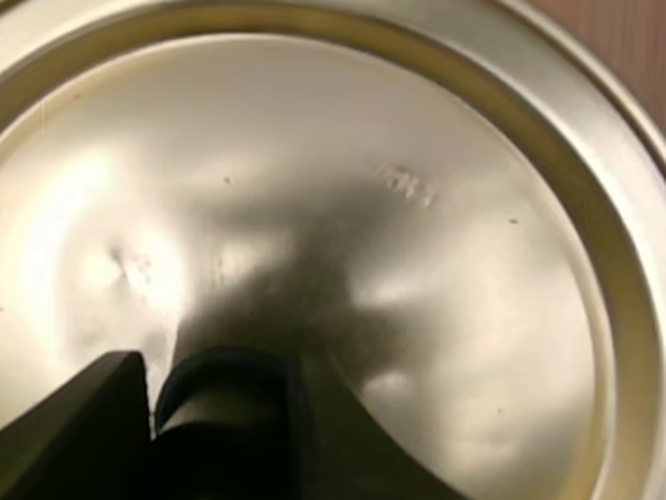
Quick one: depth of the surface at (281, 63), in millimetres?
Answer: Looking through the camera, the surface at (281, 63) is about 146 millimetres away.
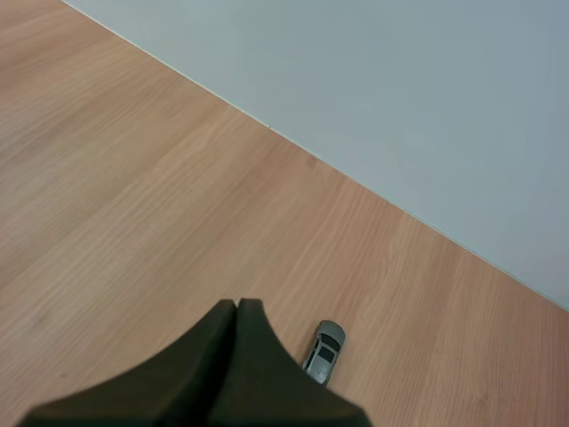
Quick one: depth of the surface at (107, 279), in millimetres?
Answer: Looking through the camera, the surface at (107, 279) is about 327 millimetres away.
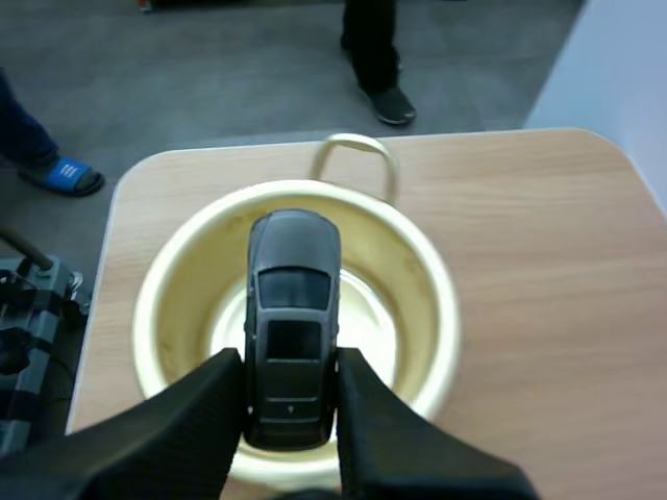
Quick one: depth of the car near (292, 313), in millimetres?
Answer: Looking through the camera, the car near (292, 313) is about 103 millimetres away.
